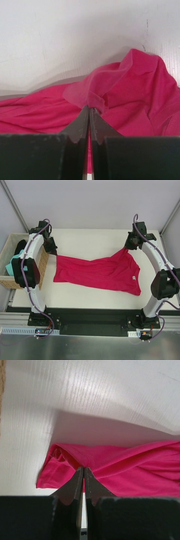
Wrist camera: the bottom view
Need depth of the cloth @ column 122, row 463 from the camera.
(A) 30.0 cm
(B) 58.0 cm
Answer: A
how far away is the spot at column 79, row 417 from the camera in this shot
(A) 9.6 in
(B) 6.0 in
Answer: A
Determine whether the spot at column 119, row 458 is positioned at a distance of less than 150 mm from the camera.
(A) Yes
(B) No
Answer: B
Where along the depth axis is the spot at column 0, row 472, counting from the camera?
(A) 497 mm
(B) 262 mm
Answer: B
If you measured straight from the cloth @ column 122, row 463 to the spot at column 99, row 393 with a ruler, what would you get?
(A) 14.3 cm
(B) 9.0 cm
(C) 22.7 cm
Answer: A
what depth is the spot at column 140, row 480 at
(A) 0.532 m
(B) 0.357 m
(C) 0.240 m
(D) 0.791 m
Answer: B
